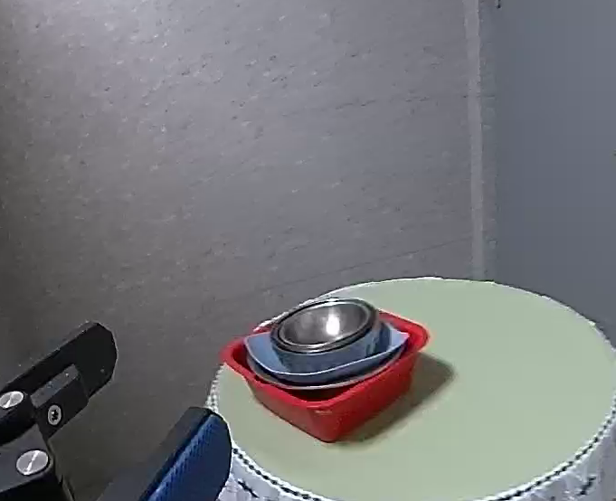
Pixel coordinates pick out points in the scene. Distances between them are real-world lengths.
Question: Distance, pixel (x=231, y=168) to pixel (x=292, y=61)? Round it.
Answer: 0.4 m

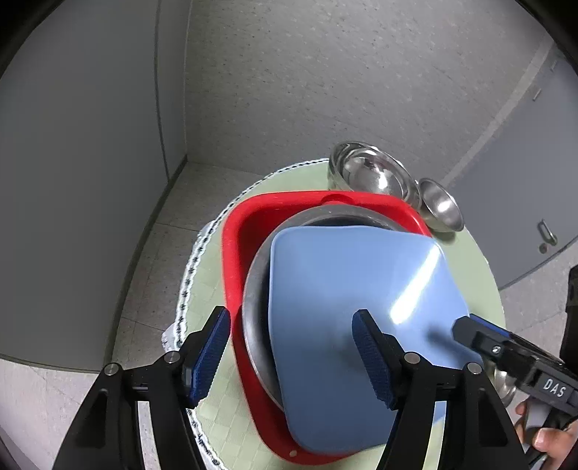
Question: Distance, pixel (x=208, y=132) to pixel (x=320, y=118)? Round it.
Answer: 0.8 m

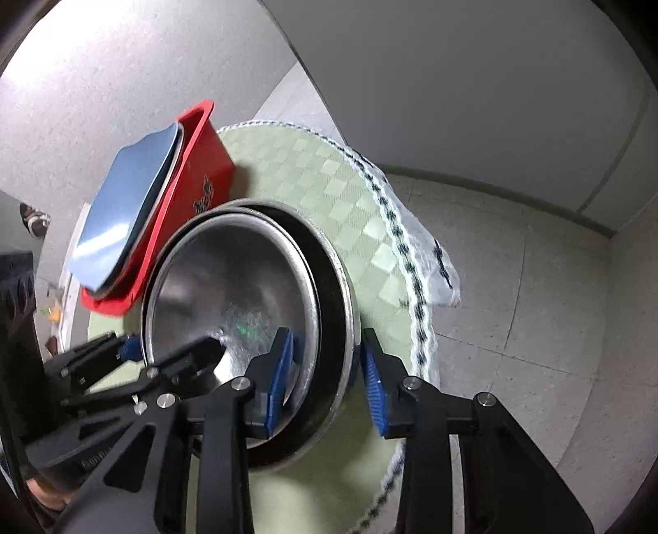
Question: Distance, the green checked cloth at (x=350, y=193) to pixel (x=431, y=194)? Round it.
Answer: 1.1 m

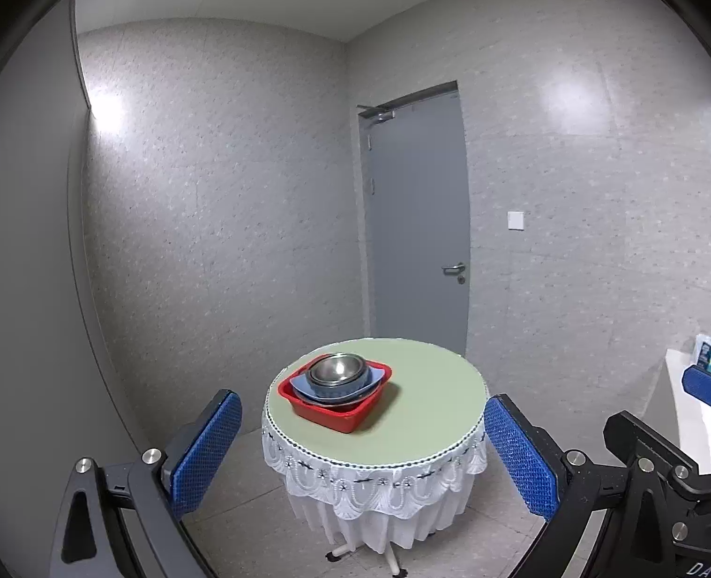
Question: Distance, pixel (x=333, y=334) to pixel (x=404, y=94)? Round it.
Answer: 1.9 m

